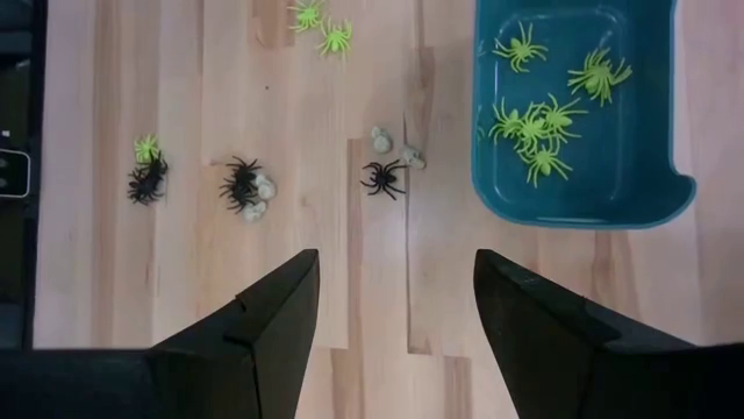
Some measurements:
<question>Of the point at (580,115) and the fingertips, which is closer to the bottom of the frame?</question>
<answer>The fingertips.</answer>
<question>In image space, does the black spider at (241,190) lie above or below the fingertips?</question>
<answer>Above.</answer>
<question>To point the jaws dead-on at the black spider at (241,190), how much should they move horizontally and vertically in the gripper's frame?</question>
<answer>11.4 cm left and 3.9 cm down.</answer>
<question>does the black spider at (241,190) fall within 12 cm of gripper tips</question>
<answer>No.</answer>
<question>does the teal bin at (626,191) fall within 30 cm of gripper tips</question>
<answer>Yes.</answer>
